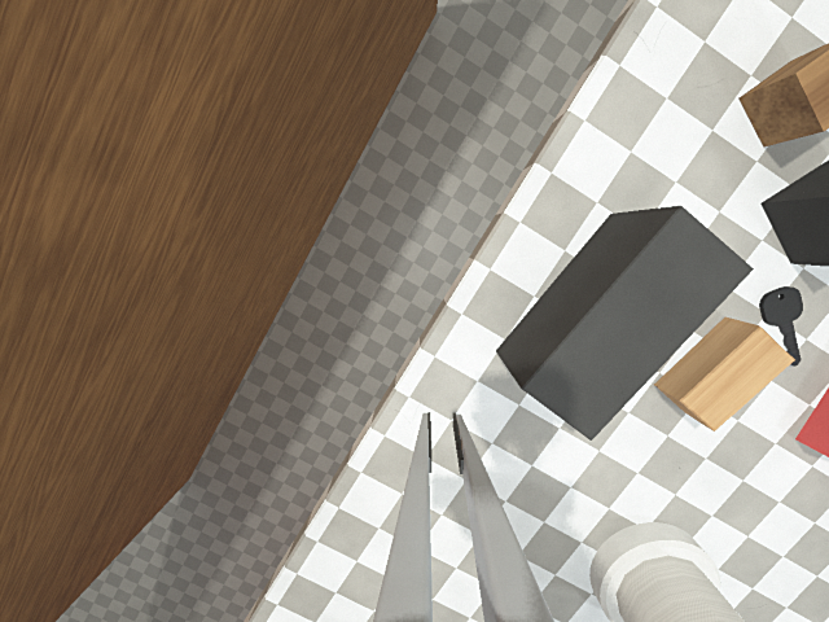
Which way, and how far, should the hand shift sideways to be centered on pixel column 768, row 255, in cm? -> right: 22cm
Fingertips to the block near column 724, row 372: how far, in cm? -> approximately 19cm
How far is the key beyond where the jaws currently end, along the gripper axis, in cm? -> approximately 9cm
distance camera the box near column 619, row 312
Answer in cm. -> approximately 18cm
